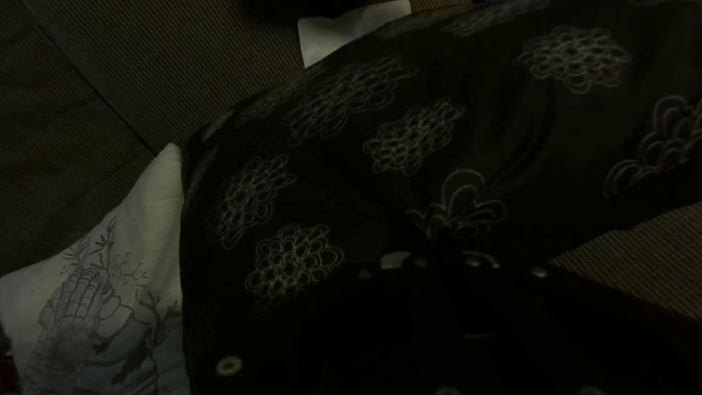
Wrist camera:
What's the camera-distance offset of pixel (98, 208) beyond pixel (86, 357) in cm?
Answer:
The distance from the camera to pixel (98, 208) exceeds that to pixel (86, 357) by 14.6 cm.
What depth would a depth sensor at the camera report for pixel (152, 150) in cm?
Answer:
Pixel (152, 150) lies at roughly 58.6 cm from the camera.
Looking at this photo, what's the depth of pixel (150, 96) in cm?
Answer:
In this image, the depth of pixel (150, 96) is roughly 55.8 cm.
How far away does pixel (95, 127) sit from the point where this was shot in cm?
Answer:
The z-distance from the camera to pixel (95, 127) is 57.0 cm.
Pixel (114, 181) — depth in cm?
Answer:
Seen from the camera, pixel (114, 181) lies at a depth of 59.5 cm.
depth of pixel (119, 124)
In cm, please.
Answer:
Seen from the camera, pixel (119, 124) lies at a depth of 57.3 cm.
